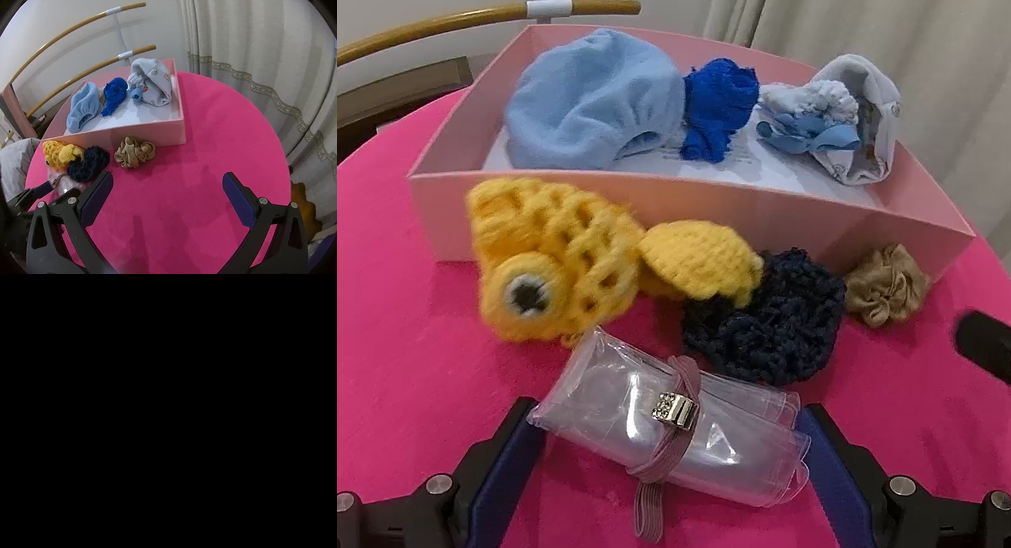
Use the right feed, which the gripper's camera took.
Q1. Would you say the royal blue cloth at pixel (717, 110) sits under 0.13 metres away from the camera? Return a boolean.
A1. False

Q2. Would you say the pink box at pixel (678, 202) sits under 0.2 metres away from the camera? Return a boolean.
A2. True

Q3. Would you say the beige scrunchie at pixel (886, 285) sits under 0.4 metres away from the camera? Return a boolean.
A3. True

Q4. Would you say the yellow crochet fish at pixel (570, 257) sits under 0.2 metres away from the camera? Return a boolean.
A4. True

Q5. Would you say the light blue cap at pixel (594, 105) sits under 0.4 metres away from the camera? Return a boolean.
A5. True

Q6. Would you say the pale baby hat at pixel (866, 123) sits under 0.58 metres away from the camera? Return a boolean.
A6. True

